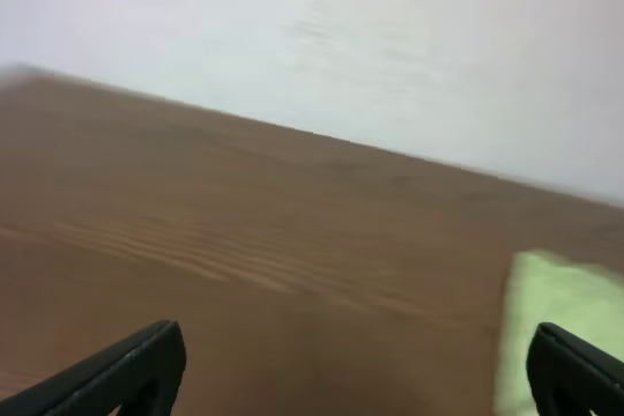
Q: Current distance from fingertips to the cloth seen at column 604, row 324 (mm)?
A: 393
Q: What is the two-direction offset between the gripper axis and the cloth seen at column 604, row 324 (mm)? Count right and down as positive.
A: [257, 201]
